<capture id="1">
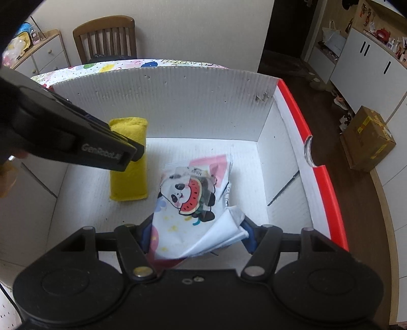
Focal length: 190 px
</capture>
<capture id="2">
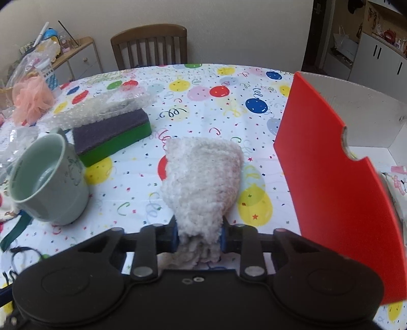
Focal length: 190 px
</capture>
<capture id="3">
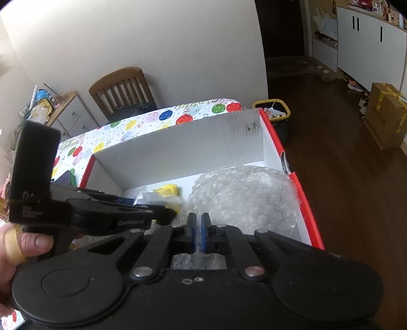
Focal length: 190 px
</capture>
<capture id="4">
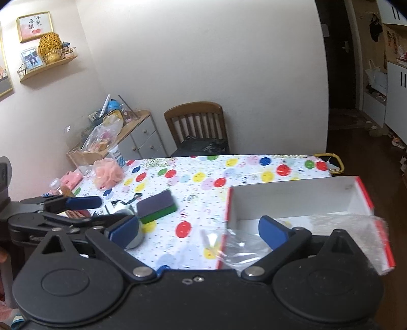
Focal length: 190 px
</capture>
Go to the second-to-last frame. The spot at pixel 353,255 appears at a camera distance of 27.0 inches.
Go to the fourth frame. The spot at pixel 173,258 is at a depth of 15.6 inches.
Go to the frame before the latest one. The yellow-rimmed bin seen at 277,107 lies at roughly 46.3 inches from the camera.
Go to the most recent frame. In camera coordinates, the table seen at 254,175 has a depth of 21.6 inches.
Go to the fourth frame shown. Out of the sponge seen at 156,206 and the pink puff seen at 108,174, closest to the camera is the sponge.
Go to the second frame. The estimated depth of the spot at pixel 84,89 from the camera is 14.9 inches.
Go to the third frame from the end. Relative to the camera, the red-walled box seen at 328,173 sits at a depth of 5.0 inches.
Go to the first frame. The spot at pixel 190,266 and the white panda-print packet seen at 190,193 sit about 3.2 inches from each other.
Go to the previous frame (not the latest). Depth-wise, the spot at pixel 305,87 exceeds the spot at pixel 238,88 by 20.5 inches.
